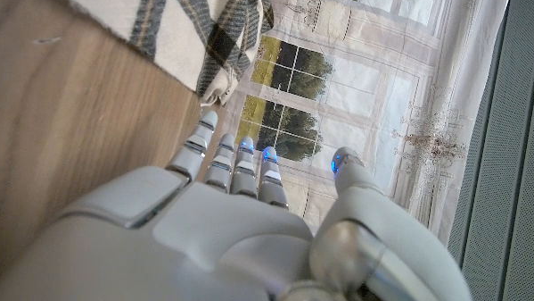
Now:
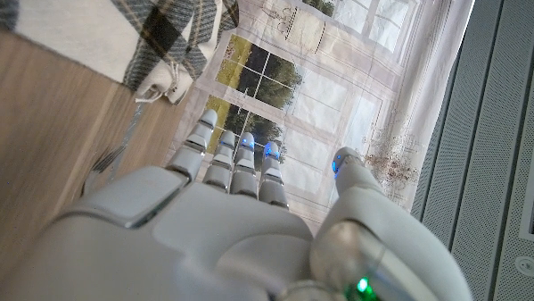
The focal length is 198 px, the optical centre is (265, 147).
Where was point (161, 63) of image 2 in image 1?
[221, 70]
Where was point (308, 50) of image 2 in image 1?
[336, 38]
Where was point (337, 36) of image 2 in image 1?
[365, 19]
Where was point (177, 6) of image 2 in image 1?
[233, 20]
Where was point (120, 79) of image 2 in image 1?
[194, 88]
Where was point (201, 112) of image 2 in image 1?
[240, 111]
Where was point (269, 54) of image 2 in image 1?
[298, 48]
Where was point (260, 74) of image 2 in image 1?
[291, 69]
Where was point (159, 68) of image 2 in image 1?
[219, 75]
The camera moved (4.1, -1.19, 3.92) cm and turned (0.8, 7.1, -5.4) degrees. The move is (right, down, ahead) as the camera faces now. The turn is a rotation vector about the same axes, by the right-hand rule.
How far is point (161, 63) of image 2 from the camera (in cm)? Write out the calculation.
Match in image 1: (221, 70)
Lens distortion: small, but non-square pixels can throw off triangulation
Depth by eye ~ 26.1 cm
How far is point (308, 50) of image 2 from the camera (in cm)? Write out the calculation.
Match in image 1: (336, 38)
Lens distortion: small, but non-square pixels can throw off triangulation
Depth by eye ~ 65.5 cm
